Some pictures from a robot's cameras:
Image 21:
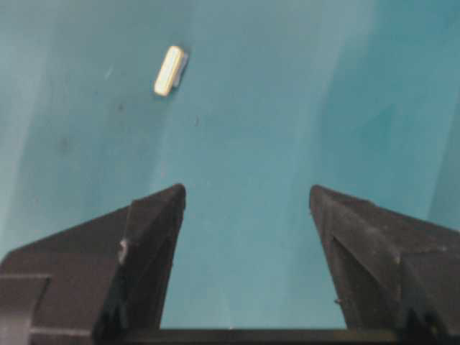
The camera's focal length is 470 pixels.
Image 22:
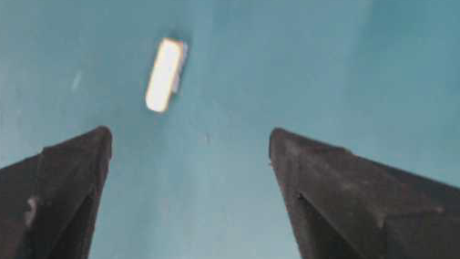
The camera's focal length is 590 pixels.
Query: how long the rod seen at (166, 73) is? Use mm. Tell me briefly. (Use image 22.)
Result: The estimate for the length of the rod seen at (166, 73) is 27 mm.
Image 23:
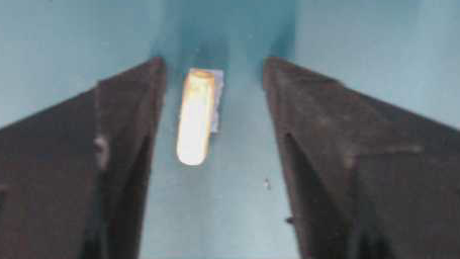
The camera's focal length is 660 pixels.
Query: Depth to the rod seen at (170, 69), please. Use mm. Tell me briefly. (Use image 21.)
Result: The rod seen at (170, 69) appears at a camera distance of 241 mm.
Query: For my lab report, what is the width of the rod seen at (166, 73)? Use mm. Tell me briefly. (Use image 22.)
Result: From the image, the width of the rod seen at (166, 73) is estimated at 12 mm.
